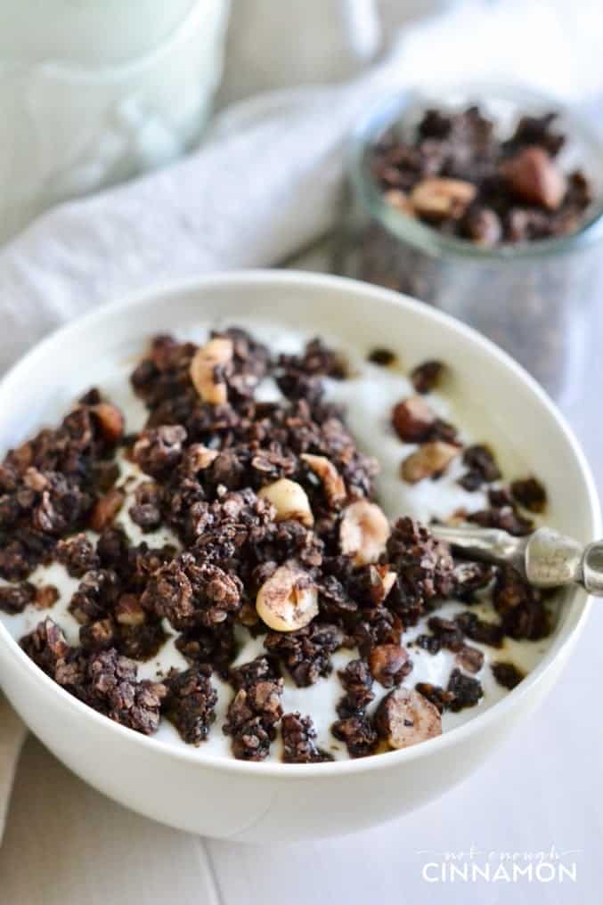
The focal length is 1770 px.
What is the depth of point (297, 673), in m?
0.357
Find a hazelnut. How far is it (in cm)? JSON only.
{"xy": [287, 599], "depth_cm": 35.9}
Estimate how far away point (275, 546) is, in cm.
36.8
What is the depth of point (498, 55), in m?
0.525
